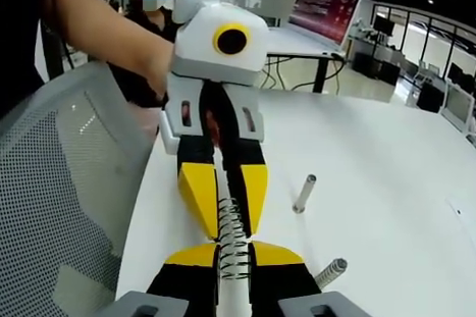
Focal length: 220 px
The real width of the spring near (232,240) is roughly 18 mm.
By my estimate, the spring near (232,240) is 120 mm from the camera.
